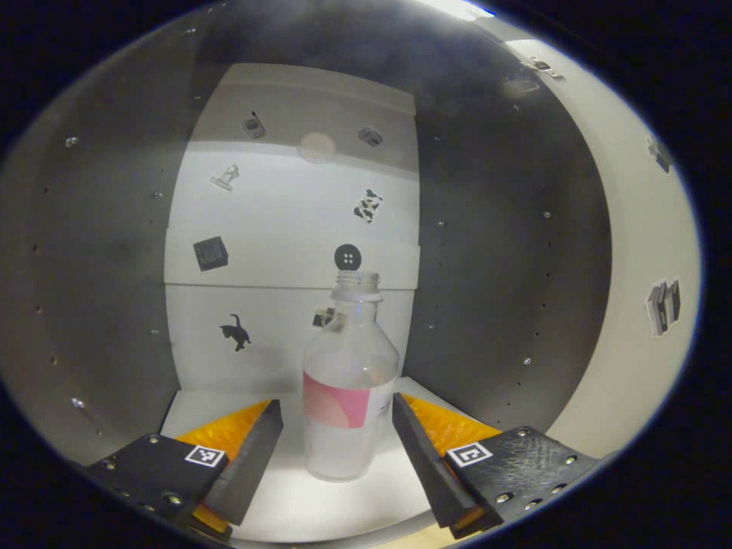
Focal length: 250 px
<question>What is the range offset of the spot at pixel [299, 106] behind the spot at pixel [502, 325]? Answer in a sentence.</question>
<answer>The spot at pixel [299, 106] sits 5.4 centimetres further back.</answer>
<question>Estimate the extra distance from the camera to the spot at pixel [427, 214] compared with the spot at pixel [425, 416]. Answer in a sentence.</question>
<answer>Depth difference is 25.6 centimetres.</answer>
<question>Is it more than 10 centimetres from the camera to the spot at pixel [304, 155]? (yes/no)</question>
<answer>yes</answer>
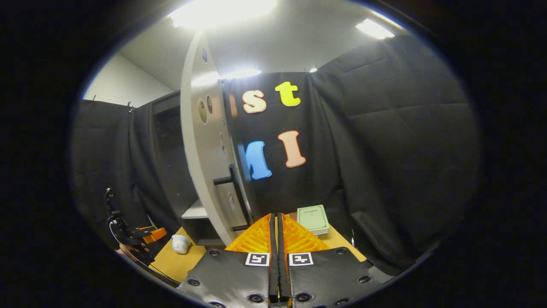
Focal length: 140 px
<question>What is the range offset of the spot at pixel [289, 130] behind the spot at pixel [369, 201]? Answer in a sentence.</question>
<answer>The spot at pixel [289, 130] sits 12.9 centimetres further back.</answer>
<question>Is it more than 20 centimetres from the camera to the spot at pixel [284, 181]? (yes/no)</question>
<answer>yes</answer>
